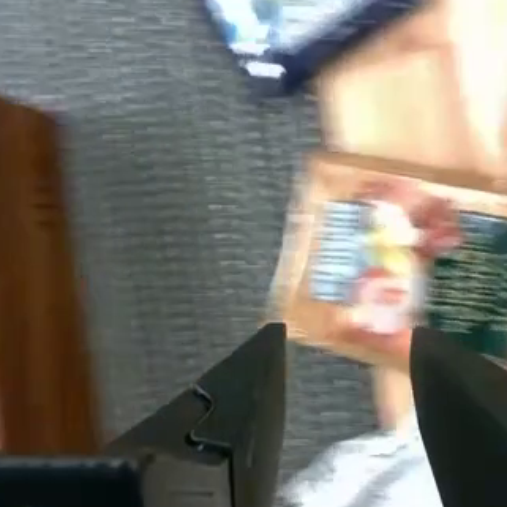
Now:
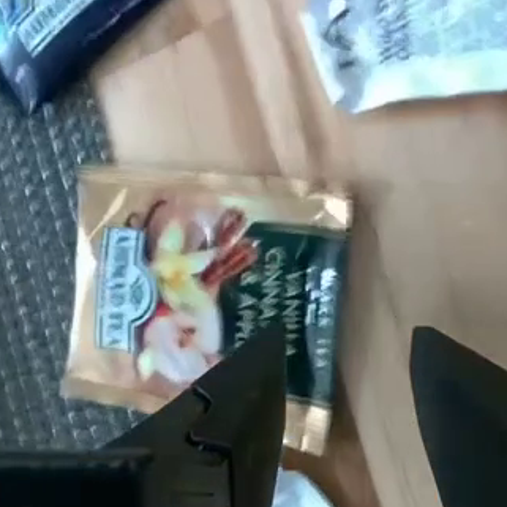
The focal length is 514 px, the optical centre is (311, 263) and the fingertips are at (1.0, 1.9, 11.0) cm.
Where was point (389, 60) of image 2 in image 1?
out of view
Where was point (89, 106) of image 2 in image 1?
[321, 101]
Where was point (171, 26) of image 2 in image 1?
[401, 43]
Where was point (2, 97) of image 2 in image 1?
[239, 84]
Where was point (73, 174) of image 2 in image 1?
[302, 154]
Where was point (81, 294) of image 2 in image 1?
[292, 253]
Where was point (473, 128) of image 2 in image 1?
out of view
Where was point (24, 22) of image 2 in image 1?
[272, 27]
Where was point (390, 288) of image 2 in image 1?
out of view
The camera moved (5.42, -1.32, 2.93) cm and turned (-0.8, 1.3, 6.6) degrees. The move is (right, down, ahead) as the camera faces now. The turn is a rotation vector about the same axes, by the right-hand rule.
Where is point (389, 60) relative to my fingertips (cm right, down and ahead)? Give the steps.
Match in image 1: out of view, so can't triangulate
Depth ≈ 11.3 cm
Right of the camera = (x - centre x) × depth / focal length = (389 - 311) × 11.3 / 514 = 1.7 cm
Down from the camera = (y - centre y) × depth / focal length = (60 - 263) × 11.3 / 514 = -4.5 cm
From the fingertips = (right, down, depth) - fingertips = (1.7, -4.5, 11.3) - (1.0, 1.9, 11.0) = (0.7, -6.4, 0.3) cm
Between the fingers? no
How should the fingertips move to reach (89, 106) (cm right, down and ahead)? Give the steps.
Match in image 1: (321, 101)
Lens distortion: small
Without the rotation = (321, 101) rotated by (0.8, -1.3, -6.6) degrees = (290, 94)
Parallax in x = 290 - 89 = 201 px
Pixels from centre = 290 - 311 = -21 px
Depth = (focal length × move right - pixels from centre × move ahead) / parallax = (514 × 5.42 - (-21) × 2.93) / 201 = (2785.88 - (-61.53)) / 201 = 2847.41 / 201 = 14.2 cm
Right of the camera = (x - centre x) × depth / focal length = (89 - 311) × 14.2 / 514 = -6.1 cm
Down from the camera = (y - centre y) × depth / focal length = (106 - 263) × 14.2 / 514 = -4.3 cm
From the fingertips = (right, down, depth) - fingertips = (-6.1, -4.3, 14.2) - (1.0, 1.9, 11.0) = (-7.1, -6.2, 3.2) cm
Between the fingers? no
